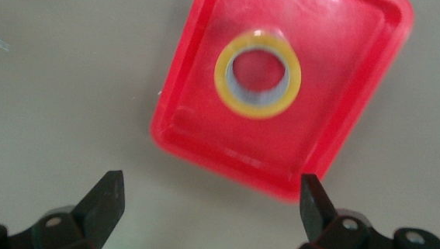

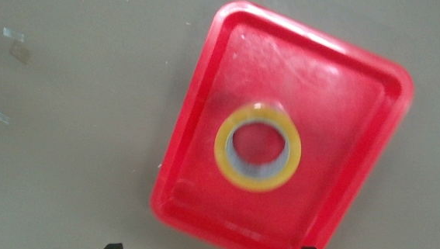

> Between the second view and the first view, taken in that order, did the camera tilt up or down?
Down.
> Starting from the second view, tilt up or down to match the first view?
Down.
